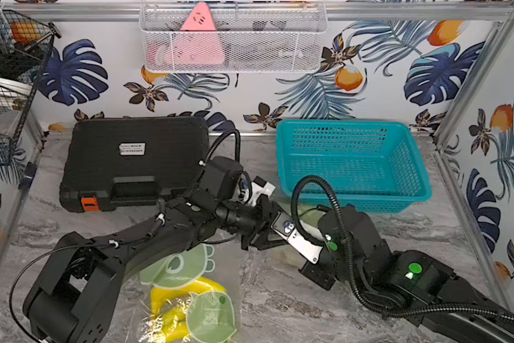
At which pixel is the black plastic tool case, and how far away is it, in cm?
(120, 161), 108.8 cm
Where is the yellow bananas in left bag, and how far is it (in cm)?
(169, 320), 87.3 cm
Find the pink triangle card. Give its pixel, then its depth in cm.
(197, 42), 92.9 cm
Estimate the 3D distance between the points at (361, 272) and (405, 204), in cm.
56.5
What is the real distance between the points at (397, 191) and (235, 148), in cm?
52.2
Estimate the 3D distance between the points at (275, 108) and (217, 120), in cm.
17.2
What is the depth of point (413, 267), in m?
0.533
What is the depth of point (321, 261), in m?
0.655
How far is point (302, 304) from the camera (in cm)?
91.9
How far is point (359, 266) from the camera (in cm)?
55.1
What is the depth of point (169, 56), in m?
0.911
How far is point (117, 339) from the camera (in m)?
0.872
